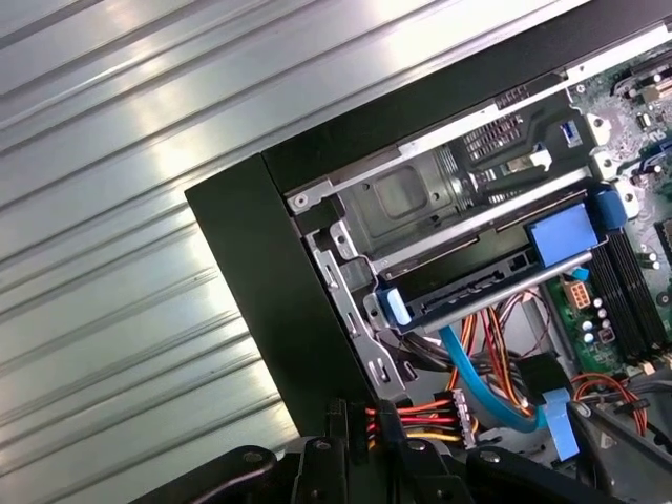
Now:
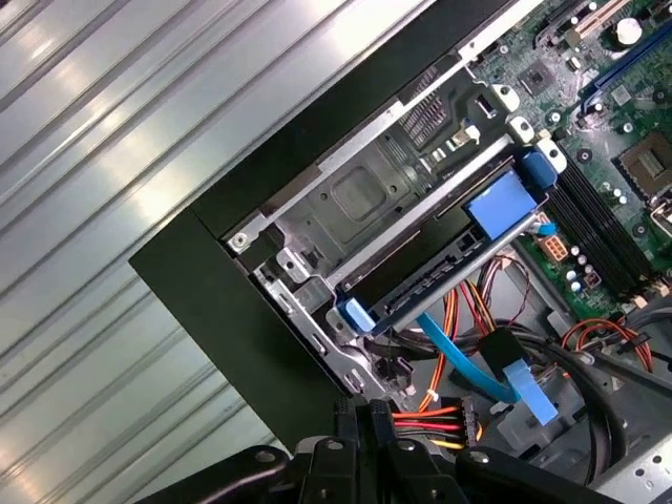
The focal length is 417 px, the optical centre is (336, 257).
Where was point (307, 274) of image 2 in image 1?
[355, 253]
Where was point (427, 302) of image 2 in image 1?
[462, 313]
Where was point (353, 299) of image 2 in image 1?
[394, 290]
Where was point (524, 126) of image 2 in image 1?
[607, 163]
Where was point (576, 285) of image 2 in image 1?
[590, 336]
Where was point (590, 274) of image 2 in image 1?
[606, 329]
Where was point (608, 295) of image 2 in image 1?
[616, 354]
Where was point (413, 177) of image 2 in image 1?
[457, 191]
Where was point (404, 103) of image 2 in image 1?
[500, 108]
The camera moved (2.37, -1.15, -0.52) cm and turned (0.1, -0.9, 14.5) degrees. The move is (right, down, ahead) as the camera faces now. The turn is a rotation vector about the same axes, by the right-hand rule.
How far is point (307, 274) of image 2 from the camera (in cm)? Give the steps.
In image 1: (355, 253)
Lens distortion: small
With the camera's turn undone = (355, 253) rotated by (-0.1, 0.9, -14.5) degrees = (360, 248)
Parallax in x = 360 − 307 = 53 px
Pixels from centre = 360 − 336 = 24 px
Depth = (focal length × move right − pixels from centre × move ahead) ÷ parallax = (417 × 2.37 − 24 × (-0.52)) ÷ 53 = (988.29 − (-12.48)) ÷ 53 = 1000.77 ÷ 53 = 18.9 cm
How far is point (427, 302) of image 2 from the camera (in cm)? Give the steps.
In image 1: (462, 313)
Lens distortion: small
With the camera's turn undone = (462, 313) rotated by (-0.1, 0.9, -14.5) degrees = (479, 280)
Parallax in x = 479 − 427 = 52 px
Pixels from centre = 479 − 336 = 143 px
Depth = (focal length × move right − pixels from centre × move ahead) ÷ parallax = (417 × 2.37 − 143 × (-0.52)) ÷ 52 = (988.29 − (-74.36)) ÷ 52 = 1062.65 ÷ 52 = 20.4 cm
